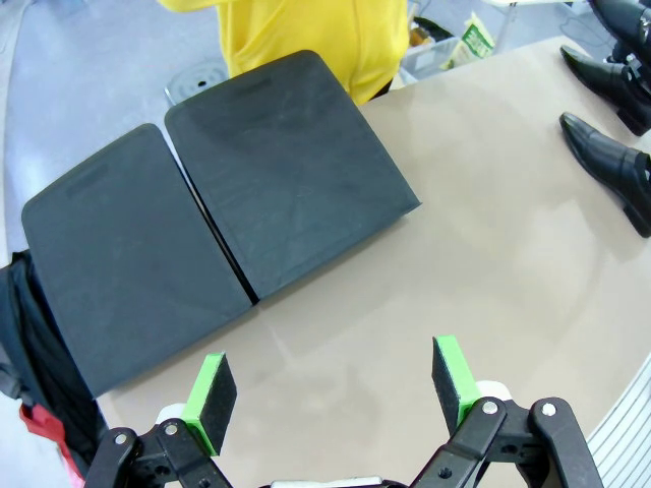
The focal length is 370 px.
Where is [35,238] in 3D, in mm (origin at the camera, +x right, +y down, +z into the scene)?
(-351, -14, 342)

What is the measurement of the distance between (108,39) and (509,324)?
2777 mm

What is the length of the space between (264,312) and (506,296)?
1.008 ft

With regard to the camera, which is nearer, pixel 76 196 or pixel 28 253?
pixel 76 196

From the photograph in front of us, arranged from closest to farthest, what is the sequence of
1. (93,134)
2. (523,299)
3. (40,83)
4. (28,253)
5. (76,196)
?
(76,196) < (523,299) < (28,253) < (93,134) < (40,83)

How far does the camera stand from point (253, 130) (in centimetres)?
40.4

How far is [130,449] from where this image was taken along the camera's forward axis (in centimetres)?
8.2

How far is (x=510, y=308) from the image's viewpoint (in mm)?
435

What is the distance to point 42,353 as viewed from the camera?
62.2 cm

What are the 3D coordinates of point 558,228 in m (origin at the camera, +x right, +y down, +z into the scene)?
(0.346, -0.033, 0.479)

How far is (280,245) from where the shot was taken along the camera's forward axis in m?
0.39

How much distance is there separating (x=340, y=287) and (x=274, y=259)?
99mm

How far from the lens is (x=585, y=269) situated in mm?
454

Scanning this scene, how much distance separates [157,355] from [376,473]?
0.27 metres

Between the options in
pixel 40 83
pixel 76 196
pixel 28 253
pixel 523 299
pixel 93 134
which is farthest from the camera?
pixel 40 83

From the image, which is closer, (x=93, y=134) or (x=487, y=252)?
(x=487, y=252)

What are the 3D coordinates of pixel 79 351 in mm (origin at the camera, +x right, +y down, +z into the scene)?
(-276, 112, 334)

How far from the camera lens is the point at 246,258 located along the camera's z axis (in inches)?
15.01

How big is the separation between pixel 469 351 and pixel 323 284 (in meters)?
0.20

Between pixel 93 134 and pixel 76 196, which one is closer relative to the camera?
pixel 76 196

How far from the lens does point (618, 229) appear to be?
482 millimetres

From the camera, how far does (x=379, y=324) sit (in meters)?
0.43

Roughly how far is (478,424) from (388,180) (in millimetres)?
359
